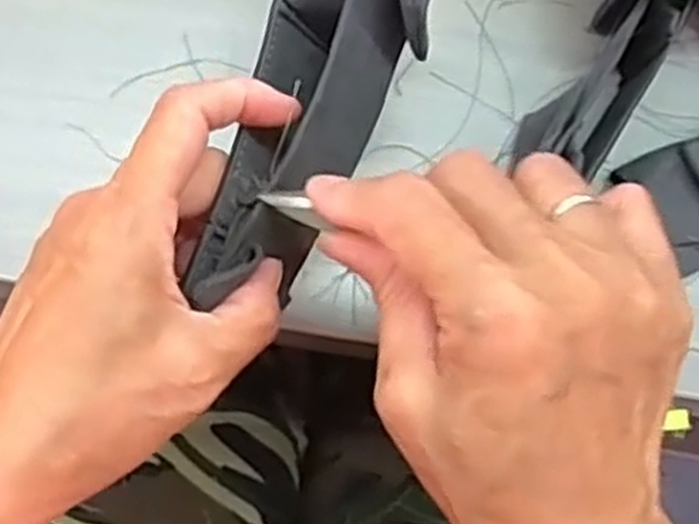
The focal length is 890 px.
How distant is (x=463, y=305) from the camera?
0.729 feet

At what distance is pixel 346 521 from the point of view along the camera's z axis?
452 mm

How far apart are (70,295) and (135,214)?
28mm

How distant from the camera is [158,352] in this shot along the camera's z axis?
24.4 centimetres

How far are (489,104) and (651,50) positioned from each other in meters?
0.07

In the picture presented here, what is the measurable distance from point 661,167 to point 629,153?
0.01 m

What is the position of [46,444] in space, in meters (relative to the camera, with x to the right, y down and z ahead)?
(-0.079, 0.047, 0.232)

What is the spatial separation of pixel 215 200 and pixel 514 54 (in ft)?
0.60

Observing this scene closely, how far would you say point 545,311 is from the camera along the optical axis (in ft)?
0.73

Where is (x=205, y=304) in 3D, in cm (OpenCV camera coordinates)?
(-4.4, 1.2, 26.5)

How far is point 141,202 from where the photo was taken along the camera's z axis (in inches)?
9.55

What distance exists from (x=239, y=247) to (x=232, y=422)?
20.3cm

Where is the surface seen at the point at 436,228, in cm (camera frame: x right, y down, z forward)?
(2.1, -0.9, 23.0)

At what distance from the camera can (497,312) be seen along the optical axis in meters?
0.22

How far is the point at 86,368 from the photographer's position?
0.771ft

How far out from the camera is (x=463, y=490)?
23.9 centimetres

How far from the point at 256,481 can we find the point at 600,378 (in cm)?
25.4

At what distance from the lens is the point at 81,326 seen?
23.7cm
